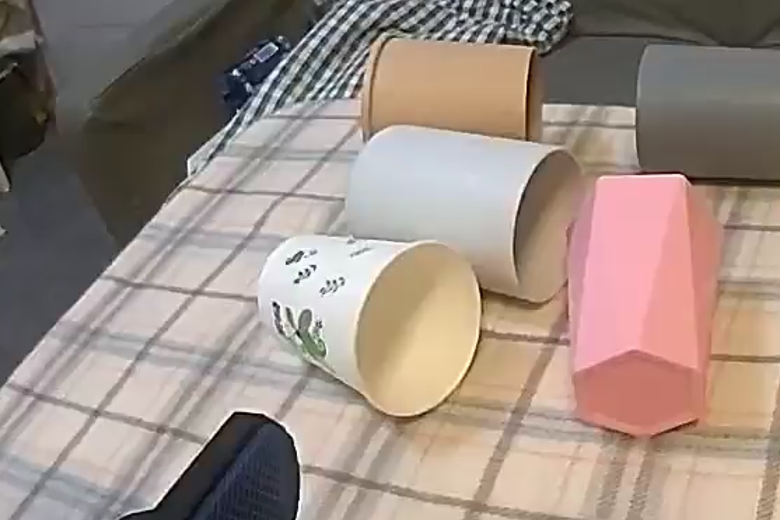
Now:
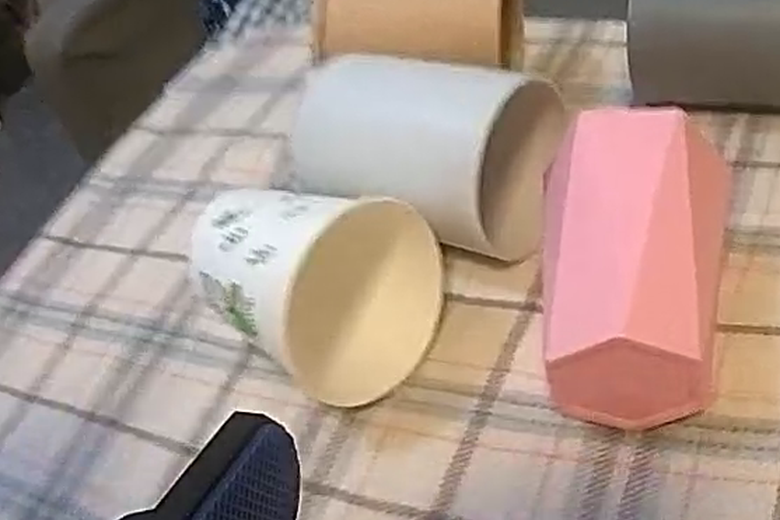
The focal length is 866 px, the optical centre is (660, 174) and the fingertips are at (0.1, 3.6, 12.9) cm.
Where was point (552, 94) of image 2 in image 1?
[573, 163]
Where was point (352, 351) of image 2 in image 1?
[404, 370]
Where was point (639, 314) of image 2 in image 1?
[651, 335]
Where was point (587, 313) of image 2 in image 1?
[607, 336]
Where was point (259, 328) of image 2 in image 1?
[328, 348]
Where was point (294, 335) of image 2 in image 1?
[361, 353]
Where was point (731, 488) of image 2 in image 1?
[724, 482]
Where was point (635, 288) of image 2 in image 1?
[647, 313]
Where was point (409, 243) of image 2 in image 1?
[454, 283]
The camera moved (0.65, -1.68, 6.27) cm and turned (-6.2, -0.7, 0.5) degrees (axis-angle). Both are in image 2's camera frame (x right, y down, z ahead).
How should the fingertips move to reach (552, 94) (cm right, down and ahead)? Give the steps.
Match in image 1: (573, 163)
Lens distortion: small
Without the rotation = (573, 163) rotated by (6.2, 0.7, -0.5) degrees = (583, 70)
Parallax in x = 583 - 552 = 31 px
Pixels from centre = 583 - 660 = -77 px
Depth = (focal length * move right - pixels from centre * move ahead) / parallax = (866 * 0.65 - (-77) * 6.27) / 31 = (562.9 - (-482.79)) / 31 = 1045.69 / 31 = 33.7 cm
Right of the camera = (x - centre x) * depth / focal length = (552 - 660) * 33.7 / 866 = -4.2 cm
Down from the camera = (y - centre y) * depth / focal length = (94 - 174) * 33.7 / 866 = -3.1 cm
From the fingertips = (right, down, depth) - fingertips = (-4.2, -3.1, 33.7) - (0.1, 3.6, 12.9) = (-4.3, -6.7, 20.8) cm
Is that point where the fingertips would close? no
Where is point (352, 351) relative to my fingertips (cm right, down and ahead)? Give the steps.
Match in image 1: (404, 370)
Lens distortion: significant, but it mostly cancels in the depth
Without the rotation = (404, 370) rotated by (6.2, 0.7, -0.5) degrees = (421, 275)
Parallax in y = 275 - 351 = -76 px
Pixels from centre = 275 - 174 = 101 px
Depth = (focal length * move down - pixels from centre * move ahead) / parallax = (866 * (-1.68) - 101 * 6.27) / (-76) = (-1454.88 - 633.27) / (-76) = -2088.15 / (-76) = 27.5 cm
Right of the camera: about -10.4 cm
Down from the camera: about 6.0 cm
From the fingertips = (right, down, depth) - fingertips = (-10.4, 6.0, 27.5) - (0.1, 3.6, 12.9) = (-10.5, 2.4, 14.6) cm
Is that point where the fingertips would close? no
